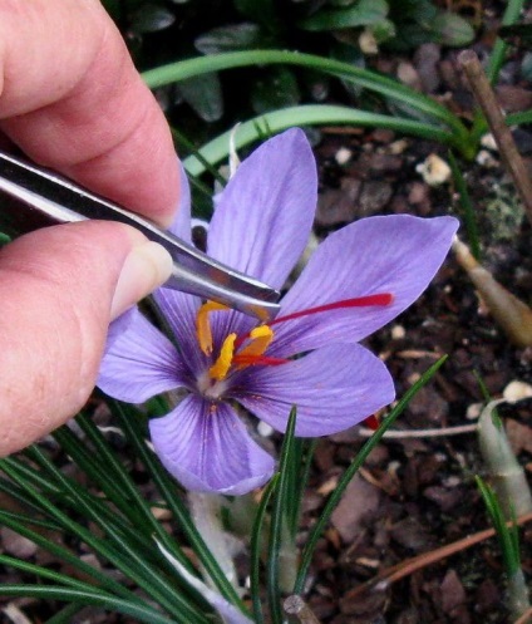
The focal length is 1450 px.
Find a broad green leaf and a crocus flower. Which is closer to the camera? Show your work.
Broad green leaf: at (316, 65), depth ≈ 37.1 cm
Crocus flower: at (284, 343), depth ≈ 29.8 cm
Comparison: 29.8 < 37.1
Closer: crocus flower
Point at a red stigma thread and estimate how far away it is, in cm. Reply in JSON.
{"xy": [340, 305], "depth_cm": 28.7}
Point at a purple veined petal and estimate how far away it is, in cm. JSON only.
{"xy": [361, 275], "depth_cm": 28.6}
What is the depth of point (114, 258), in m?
0.255
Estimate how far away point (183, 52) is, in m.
0.427
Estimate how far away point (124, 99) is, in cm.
29.0
